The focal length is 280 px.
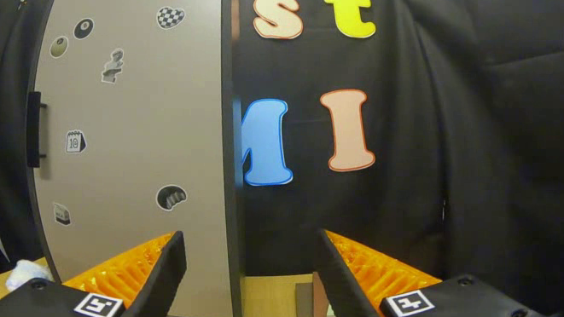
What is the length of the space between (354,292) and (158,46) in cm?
41.9

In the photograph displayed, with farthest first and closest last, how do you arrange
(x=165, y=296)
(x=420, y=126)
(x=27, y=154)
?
(x=420, y=126) > (x=27, y=154) > (x=165, y=296)

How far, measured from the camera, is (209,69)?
0.357 metres

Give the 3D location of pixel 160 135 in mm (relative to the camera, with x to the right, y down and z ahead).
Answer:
(-174, -35, 365)

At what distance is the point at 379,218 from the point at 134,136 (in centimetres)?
78.1

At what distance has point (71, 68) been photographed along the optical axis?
0.344 metres

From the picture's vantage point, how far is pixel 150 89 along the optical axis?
1.172 ft

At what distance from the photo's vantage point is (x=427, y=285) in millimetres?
90

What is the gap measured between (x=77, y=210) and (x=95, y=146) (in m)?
0.141

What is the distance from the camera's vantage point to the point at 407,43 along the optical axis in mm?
804

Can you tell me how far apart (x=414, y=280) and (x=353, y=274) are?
0.027 meters

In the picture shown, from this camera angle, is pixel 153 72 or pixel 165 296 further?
pixel 153 72

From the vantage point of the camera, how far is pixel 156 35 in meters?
0.348

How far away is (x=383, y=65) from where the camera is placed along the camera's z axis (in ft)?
2.752

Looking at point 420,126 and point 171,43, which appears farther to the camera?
point 420,126

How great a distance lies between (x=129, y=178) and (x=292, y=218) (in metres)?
0.561

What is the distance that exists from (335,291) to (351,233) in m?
0.803

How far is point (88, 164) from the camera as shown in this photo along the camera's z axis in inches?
14.33

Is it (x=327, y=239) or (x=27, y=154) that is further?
(x=27, y=154)

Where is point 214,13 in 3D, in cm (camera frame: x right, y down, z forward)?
(-9.8, -24.7, 34.8)

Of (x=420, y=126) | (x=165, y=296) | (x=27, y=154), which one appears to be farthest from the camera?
(x=420, y=126)

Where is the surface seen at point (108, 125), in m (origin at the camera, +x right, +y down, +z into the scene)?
(-0.267, -0.050, 0.360)

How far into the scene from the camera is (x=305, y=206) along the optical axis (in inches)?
32.94
